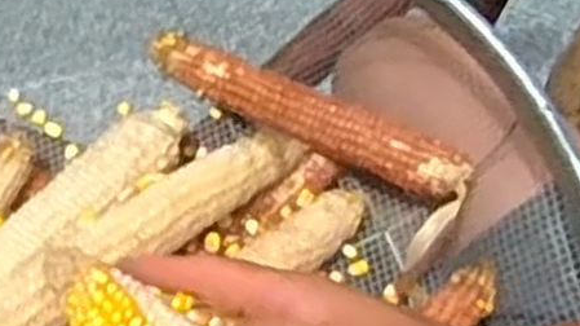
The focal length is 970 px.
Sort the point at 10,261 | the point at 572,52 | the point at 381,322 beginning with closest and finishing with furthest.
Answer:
1. the point at 381,322
2. the point at 10,261
3. the point at 572,52

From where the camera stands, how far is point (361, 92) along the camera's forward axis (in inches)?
24.12

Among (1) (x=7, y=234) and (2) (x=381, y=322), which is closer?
(2) (x=381, y=322)

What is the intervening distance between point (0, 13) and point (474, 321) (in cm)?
74.3

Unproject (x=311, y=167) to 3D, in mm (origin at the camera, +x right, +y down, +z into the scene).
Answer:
(12, 3, 559)

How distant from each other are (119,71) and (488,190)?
0.577 m

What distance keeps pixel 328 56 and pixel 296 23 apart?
1.499 feet

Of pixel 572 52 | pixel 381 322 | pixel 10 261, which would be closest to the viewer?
pixel 381 322

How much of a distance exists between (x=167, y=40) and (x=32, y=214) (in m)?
0.134

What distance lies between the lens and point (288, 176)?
55.5cm

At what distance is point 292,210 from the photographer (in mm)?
548

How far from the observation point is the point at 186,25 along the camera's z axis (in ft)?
3.494

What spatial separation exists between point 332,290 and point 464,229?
0.618ft

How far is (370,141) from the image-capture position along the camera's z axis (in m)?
0.534

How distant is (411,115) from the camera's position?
60.6cm

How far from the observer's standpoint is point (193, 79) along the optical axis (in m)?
0.568

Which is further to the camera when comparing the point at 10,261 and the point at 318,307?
the point at 10,261

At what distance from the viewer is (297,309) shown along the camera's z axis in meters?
0.382

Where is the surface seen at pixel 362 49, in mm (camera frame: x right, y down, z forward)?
(44, -70, 600)

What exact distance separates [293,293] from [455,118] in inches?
9.13

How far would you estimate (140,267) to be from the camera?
42.0 centimetres

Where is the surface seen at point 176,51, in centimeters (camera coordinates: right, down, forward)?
(-6.8, -6.7, 57.3)

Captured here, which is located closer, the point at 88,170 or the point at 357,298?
the point at 357,298
